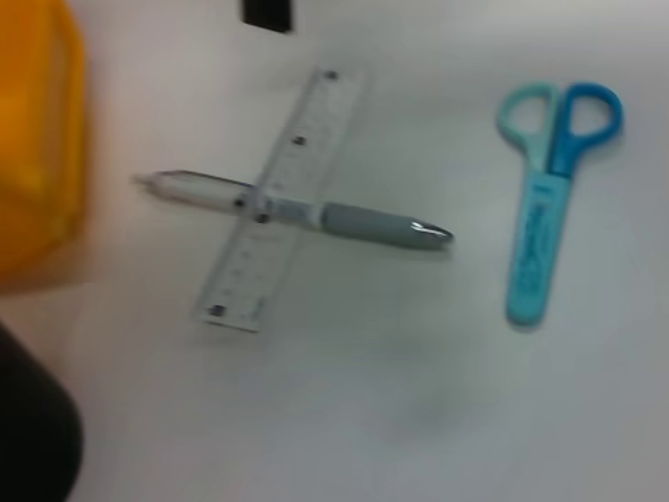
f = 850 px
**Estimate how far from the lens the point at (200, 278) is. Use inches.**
14in

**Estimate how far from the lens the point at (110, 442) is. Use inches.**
13in

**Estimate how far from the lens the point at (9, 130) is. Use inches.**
17in

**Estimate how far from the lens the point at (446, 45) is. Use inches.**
17in

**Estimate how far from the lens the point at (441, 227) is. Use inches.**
14in

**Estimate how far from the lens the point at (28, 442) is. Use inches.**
11in

